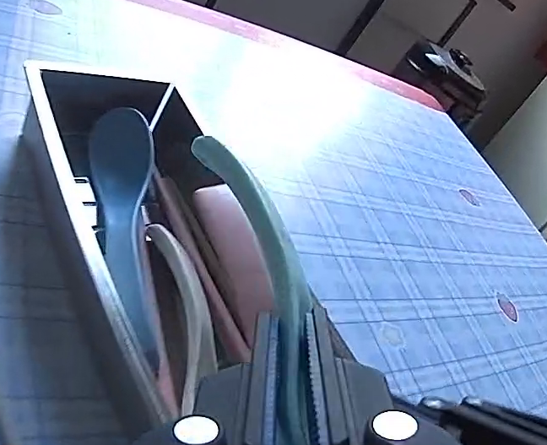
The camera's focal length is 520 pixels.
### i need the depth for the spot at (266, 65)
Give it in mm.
486

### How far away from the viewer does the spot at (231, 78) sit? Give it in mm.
429

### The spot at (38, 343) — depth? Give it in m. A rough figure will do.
0.19

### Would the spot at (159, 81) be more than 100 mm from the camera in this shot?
Yes.

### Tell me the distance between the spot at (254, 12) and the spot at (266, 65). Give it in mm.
946

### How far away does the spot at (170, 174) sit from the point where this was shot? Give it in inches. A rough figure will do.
11

